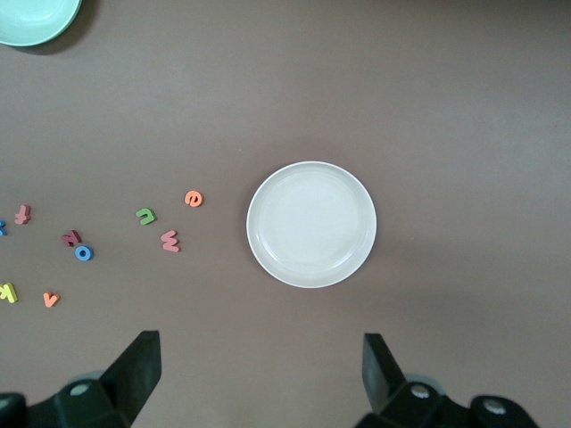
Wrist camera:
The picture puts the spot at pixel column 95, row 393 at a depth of 10.5 cm.
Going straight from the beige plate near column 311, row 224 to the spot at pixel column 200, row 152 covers 20.8 cm.
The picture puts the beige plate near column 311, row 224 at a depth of 54.8 cm.
